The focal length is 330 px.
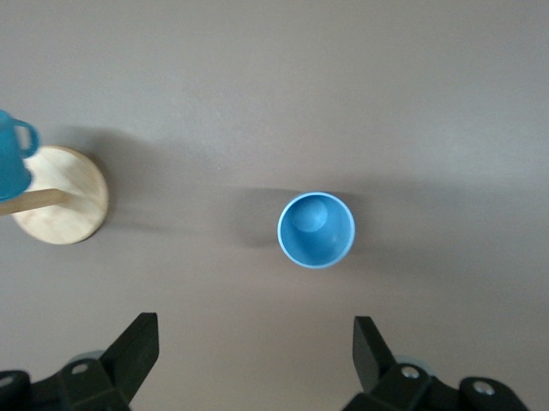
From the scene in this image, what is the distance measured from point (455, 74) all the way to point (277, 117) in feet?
0.75

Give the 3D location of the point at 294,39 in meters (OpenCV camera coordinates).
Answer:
(0.022, -0.209, 0.408)

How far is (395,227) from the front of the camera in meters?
0.44

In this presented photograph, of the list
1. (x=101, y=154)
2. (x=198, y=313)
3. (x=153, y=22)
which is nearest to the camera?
(x=153, y=22)

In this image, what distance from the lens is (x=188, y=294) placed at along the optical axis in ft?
1.52

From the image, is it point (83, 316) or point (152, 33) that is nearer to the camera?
point (152, 33)

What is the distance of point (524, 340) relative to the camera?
18.20 inches

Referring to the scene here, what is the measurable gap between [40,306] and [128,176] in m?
0.23

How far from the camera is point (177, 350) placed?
47.8cm

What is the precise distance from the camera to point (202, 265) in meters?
0.46

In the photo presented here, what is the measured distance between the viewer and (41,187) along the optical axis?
431 mm

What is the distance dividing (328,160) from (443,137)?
0.15 metres

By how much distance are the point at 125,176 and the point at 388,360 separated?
41.5cm

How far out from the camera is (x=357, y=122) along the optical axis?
422 millimetres

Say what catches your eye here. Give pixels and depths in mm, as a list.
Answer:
- blue cup [316,231]: 441 mm

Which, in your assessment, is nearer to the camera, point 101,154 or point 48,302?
point 101,154

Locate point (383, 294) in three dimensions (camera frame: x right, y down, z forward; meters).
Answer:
(0.146, 0.117, 0.457)

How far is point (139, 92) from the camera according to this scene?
16.62 inches
